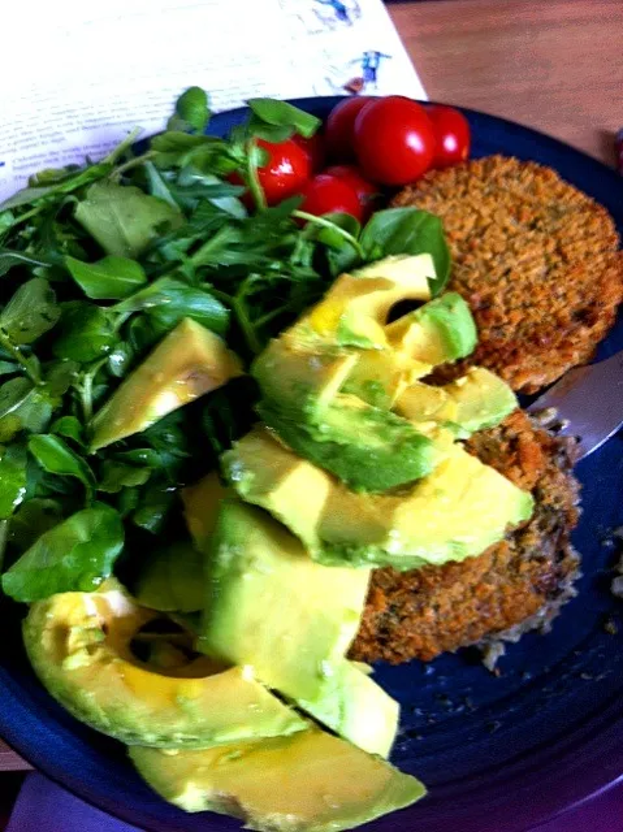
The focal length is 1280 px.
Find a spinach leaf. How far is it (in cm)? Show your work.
Position in the image: (176, 306)
Opposite edges: (117, 303), (228, 313)
Size in pixels = √((228 − 117)² + (313 − 303)²) = 111 px
Actual size ≈ 3.3 cm
Distance from the camera = focal length × actual size ÷ size in pixels = 1280 × 3.3 ÷ 111 = 38.1 cm
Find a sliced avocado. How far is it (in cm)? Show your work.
Position in the image: (380, 518)
Opposite edges: (232, 484), (528, 518)
Size in pixels = √((528 − 232)² + (518 − 484)²) = 298 px
Actual size ≈ 8.0 cm
Distance from the camera = focal length × actual size ÷ size in pixels = 1280 × 8.0 ÷ 298 = 34.4 cm
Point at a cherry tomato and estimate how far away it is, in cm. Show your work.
Position in the image: (394, 141)
Opposite edges: (388, 96), (399, 183)
Size in pixels = √((399 − 388)² + (183 − 96)²) = 88 px
Actual size ≈ 3.2 cm
Distance from the camera = focal length × actual size ÷ size in pixels = 1280 × 3.2 ÷ 88 = 46.5 cm
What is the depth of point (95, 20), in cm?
58.2
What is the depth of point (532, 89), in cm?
57.0
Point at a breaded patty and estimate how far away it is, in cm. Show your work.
Position in the image: (489, 575)
Opposite edges: (396, 661), (570, 460)
Size in pixels = √((570 − 396)² + (661 − 460)²) = 266 px
Actual size ≈ 8.1 cm
Distance from the camera = focal length × actual size ÷ size in pixels = 1280 × 8.1 ÷ 266 = 39.0 cm
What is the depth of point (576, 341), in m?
0.426
